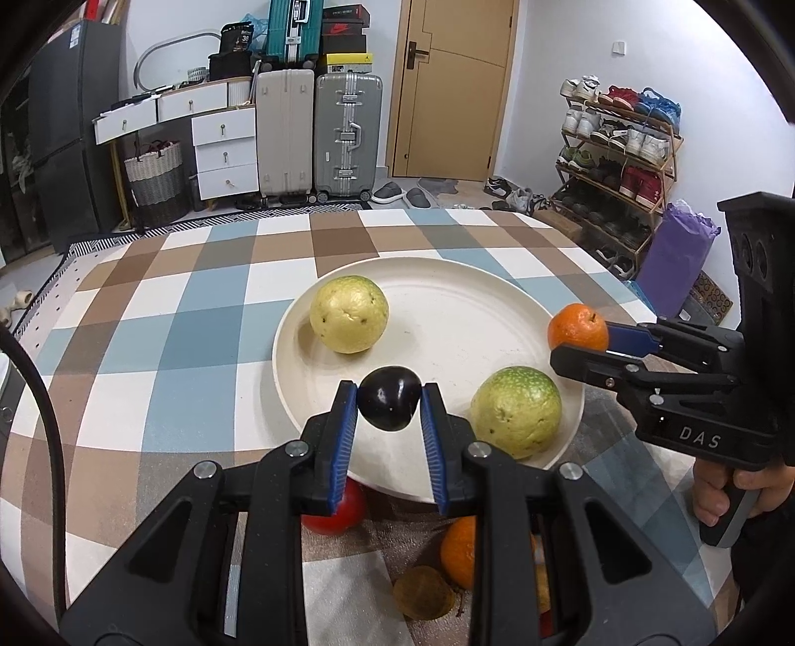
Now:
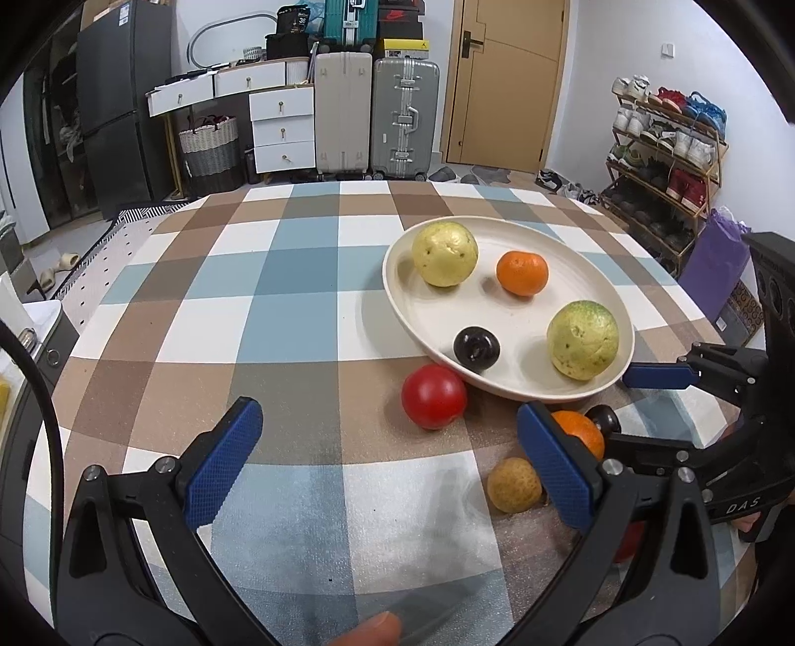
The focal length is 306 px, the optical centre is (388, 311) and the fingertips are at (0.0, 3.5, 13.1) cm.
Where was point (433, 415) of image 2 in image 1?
[329, 527]
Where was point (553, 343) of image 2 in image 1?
[475, 425]
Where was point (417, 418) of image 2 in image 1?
[308, 528]
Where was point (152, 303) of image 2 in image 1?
[71, 377]
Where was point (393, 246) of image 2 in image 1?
[291, 308]
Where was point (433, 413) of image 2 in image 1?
[328, 526]
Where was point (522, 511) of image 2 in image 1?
[433, 619]
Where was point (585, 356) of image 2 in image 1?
[514, 443]
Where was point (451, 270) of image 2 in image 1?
[353, 338]
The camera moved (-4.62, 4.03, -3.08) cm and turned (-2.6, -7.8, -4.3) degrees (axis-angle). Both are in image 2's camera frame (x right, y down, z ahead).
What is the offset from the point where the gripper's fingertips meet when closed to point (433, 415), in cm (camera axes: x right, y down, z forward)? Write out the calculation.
In image 1: (329, 527)
Lens distortion: too large to triangulate
Depth ≈ 15.3 cm
Right of the camera ≈ 2.4 cm
Down from the camera ≈ 5.4 cm
From the fingertips = (right, down, depth) − fingertips = (2.4, 5.4, 15.3) − (0.0, 3.5, 13.1) = (2.4, 1.9, 2.2) cm
Is that point where the fingertips would close? no
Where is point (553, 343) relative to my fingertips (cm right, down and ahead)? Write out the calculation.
In image 1: (475, 425)
Lens distortion: large, but it has little effect on this depth
With the camera's turn undone = (475, 425) rotated by (2.6, 7.8, 4.3) degrees = (511, 422)
Parallax in y = 422 − 343 = 79 px
Pixels from centre = 422 − 311 = 111 px
Depth = (focal length × move down − pixels from centre × move ahead) ÷ parallax = (306 × 4.03 − 111 × (-3.08)) ÷ 79 = (1233.18 − (-341.88)) ÷ 79 = 1575.06 ÷ 79 = 19.9 cm
Right of the camera ≈ 12.0 cm
Down from the camera ≈ 2.3 cm
From the fingertips = (right, down, depth) − fingertips = (12.0, 2.3, 19.9) − (0.0, 3.5, 13.1) = (12.0, -1.2, 6.8) cm
Is that point where the fingertips would close? no
